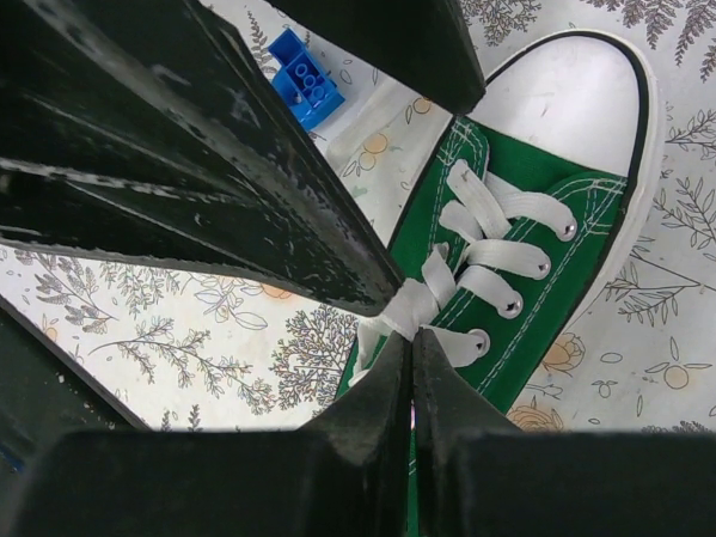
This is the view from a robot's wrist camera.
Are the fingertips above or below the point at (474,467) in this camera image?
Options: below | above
above
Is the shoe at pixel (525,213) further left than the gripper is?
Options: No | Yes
No
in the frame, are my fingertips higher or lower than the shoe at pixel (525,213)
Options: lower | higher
lower
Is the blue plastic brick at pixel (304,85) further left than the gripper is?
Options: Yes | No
Yes
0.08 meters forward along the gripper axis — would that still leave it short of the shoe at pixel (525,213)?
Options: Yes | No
No
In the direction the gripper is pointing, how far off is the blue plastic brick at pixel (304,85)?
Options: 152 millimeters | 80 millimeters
152 millimeters
